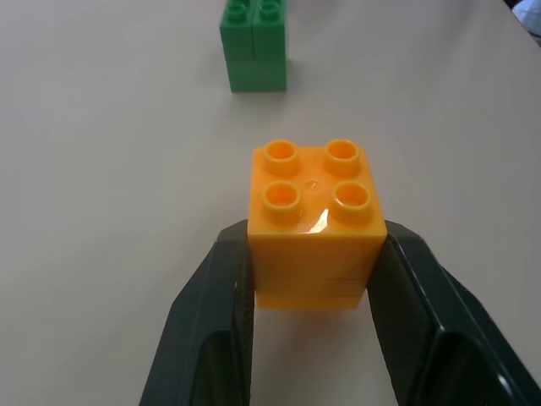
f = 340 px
Input: What's the z-distance of the spot at pixel (292, 88) from the camera? Give it in inches.
Output: 7.6 inches.
Input: What distance is the spot at pixel (290, 260) from the camera at? Give it in inches.
Output: 3.3 inches.
Input: Report the depth value at the spot at pixel (238, 114). Give it in inches.
Output: 7.3 inches.
Input: The spot at pixel (291, 79) farther than the spot at pixel (347, 222) by? Give it in inches.
Output: 4.7 inches.
